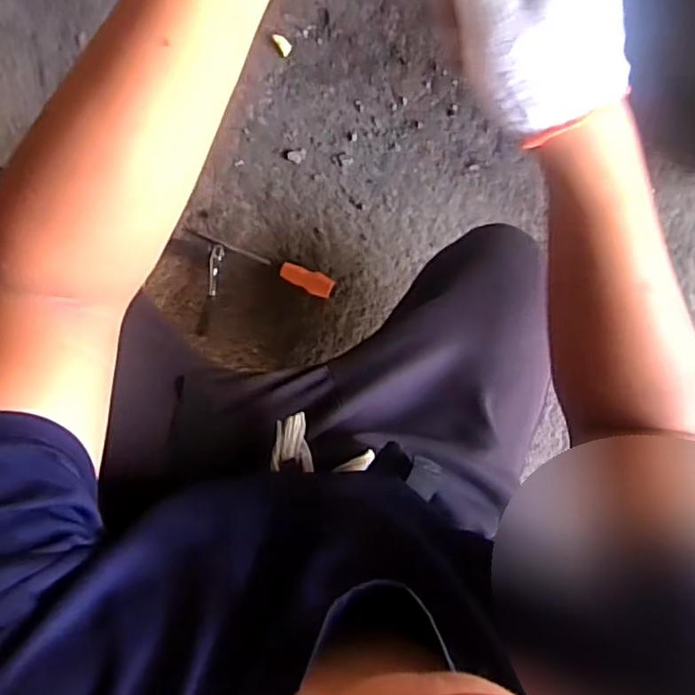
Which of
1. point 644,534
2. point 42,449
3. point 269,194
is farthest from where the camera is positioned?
point 269,194

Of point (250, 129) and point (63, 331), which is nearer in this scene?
point (63, 331)

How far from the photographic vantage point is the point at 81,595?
0.25 m

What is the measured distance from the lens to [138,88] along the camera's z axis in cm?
28.5

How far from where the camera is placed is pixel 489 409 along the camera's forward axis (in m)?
0.65

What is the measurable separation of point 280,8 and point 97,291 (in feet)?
2.58

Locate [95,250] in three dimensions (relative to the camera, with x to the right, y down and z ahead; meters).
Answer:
(-0.137, -0.053, 0.335)

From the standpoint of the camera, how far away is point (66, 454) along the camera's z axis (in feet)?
0.95

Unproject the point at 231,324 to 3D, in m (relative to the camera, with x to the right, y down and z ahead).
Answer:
(-0.180, -0.037, 0.958)

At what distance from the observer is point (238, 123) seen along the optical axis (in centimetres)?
96.1

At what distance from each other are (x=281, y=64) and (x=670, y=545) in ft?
2.88

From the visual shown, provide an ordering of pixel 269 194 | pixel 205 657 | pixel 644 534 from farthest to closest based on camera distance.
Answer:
pixel 269 194 > pixel 644 534 > pixel 205 657

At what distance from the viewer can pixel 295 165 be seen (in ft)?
3.17

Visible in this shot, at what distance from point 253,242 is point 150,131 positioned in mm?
680

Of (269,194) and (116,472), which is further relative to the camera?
(269,194)

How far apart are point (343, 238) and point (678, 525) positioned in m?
0.70

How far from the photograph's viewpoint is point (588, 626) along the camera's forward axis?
357 millimetres

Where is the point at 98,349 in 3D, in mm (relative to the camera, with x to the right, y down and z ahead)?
(-146, 1, 361)

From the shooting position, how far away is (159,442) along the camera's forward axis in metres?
0.51

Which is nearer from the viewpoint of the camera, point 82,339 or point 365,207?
point 82,339

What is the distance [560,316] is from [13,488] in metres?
0.33

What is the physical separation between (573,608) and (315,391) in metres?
0.31

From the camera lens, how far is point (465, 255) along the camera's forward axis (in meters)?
0.74
